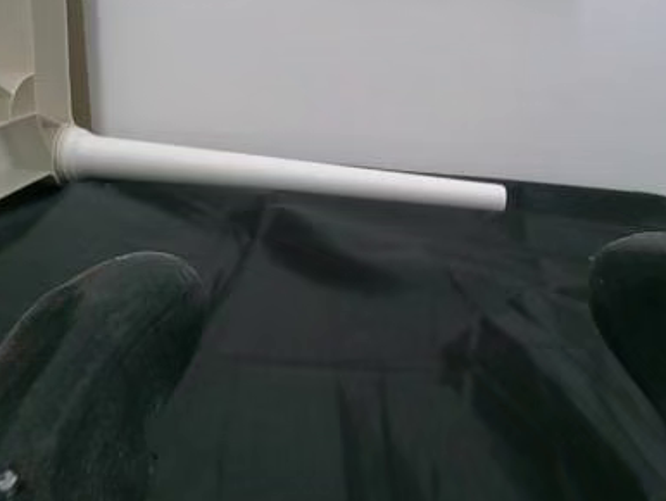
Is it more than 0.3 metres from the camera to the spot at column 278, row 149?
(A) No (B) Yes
B
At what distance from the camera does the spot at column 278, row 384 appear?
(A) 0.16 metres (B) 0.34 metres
B
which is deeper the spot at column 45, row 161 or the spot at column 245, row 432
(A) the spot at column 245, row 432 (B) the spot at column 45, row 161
B
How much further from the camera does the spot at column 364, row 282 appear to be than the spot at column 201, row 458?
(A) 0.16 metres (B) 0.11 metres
A
